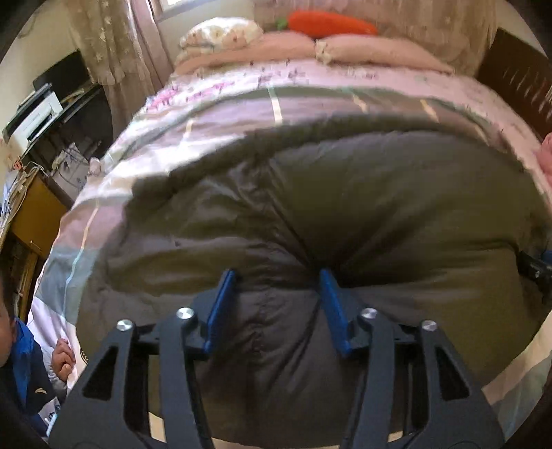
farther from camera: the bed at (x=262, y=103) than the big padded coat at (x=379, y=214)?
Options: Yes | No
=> Yes
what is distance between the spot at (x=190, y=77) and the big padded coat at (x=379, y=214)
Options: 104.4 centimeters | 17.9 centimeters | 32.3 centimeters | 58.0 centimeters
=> 104.4 centimeters
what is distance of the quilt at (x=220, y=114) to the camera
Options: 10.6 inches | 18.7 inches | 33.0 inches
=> 18.7 inches
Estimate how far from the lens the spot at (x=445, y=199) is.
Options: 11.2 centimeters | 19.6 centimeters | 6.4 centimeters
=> 11.2 centimeters
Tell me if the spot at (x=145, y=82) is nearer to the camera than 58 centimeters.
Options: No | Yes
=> No
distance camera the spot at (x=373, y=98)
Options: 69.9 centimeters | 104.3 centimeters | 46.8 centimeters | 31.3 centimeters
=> 46.8 centimeters
